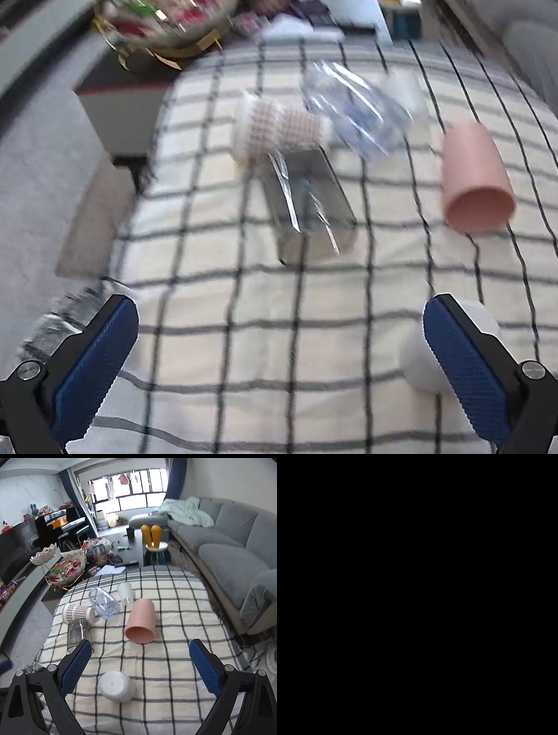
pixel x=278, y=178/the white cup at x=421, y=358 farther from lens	Pixel x=278, y=178.
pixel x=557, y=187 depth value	33.5 cm.
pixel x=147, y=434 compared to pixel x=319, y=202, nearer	Pixel x=147, y=434.
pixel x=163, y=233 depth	32.3 cm.
